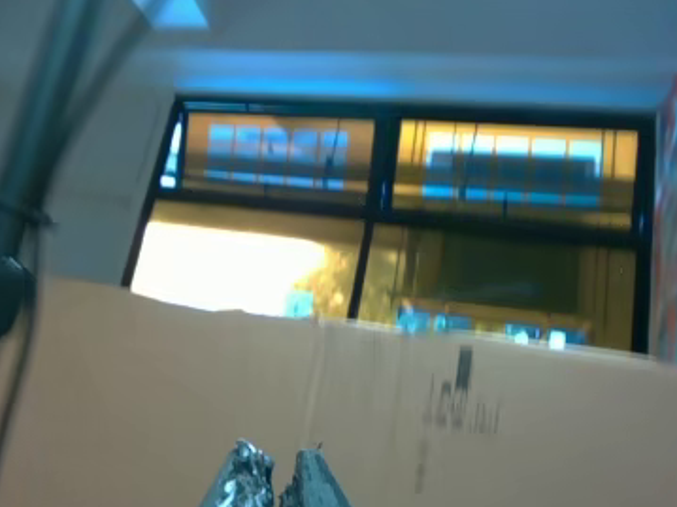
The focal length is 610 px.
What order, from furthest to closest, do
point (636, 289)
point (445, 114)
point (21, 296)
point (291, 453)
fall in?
point (445, 114) → point (636, 289) → point (291, 453) → point (21, 296)

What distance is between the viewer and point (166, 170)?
387.7 centimetres

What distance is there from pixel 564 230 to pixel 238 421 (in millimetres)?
2699

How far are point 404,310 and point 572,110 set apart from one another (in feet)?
4.626

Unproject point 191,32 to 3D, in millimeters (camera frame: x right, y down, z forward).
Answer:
(-825, -1234, 3362)

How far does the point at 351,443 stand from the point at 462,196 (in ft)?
8.737

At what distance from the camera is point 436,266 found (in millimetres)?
3401

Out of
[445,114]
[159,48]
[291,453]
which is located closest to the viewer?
[291,453]

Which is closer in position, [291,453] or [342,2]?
[291,453]

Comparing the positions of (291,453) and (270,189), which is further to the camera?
(270,189)

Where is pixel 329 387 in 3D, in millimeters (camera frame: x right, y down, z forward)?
(-18, 223, 1021)

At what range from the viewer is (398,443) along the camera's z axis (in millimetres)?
964

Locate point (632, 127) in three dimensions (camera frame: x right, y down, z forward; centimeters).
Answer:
(156.7, -67.8, 340.6)

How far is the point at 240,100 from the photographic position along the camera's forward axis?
151.30 inches

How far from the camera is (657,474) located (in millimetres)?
881

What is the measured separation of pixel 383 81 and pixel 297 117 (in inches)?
27.08

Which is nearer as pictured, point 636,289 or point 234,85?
point 636,289

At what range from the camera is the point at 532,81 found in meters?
3.138

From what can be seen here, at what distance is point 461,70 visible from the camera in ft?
10.301

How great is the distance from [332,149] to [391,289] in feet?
3.049

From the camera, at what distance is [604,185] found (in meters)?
3.342

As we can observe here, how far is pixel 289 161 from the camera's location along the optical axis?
3734 mm

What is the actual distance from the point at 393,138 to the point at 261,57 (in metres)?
0.903
